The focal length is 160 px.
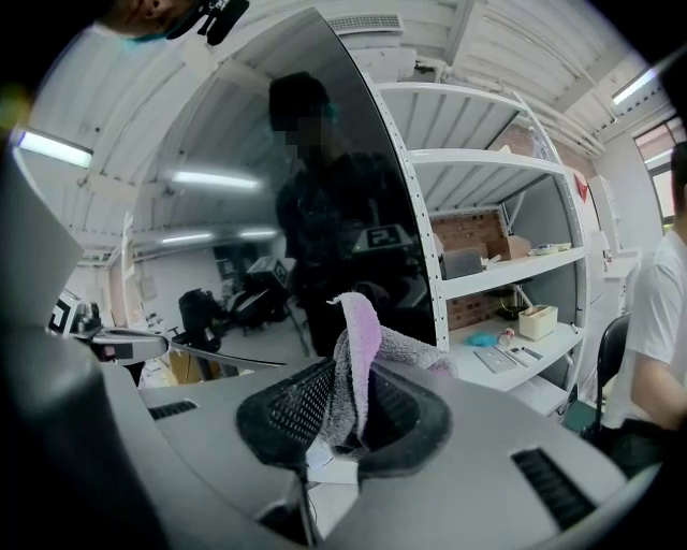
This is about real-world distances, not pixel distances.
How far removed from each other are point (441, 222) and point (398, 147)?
82.2 centimetres

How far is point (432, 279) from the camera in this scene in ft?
1.410

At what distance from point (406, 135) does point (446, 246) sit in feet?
2.596

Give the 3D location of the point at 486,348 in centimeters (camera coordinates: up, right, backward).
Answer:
(-39.3, 74.4, -64.9)

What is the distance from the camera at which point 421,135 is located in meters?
0.786

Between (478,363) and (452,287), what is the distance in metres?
0.516

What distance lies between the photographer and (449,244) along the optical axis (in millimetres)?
1058

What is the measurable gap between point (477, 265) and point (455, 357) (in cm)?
56.1

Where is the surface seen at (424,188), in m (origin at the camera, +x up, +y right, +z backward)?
(0.409, 0.379, -0.681)

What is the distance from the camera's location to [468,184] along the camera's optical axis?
649 millimetres

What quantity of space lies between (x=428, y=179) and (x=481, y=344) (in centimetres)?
88.3

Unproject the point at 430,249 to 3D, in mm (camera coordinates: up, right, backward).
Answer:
(69, 245, -432)

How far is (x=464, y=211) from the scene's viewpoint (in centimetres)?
99.4

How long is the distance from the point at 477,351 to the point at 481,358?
68 mm

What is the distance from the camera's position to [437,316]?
16.75 inches

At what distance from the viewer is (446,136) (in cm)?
77.8

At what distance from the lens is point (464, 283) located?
0.416m

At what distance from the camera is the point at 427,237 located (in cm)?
43.3
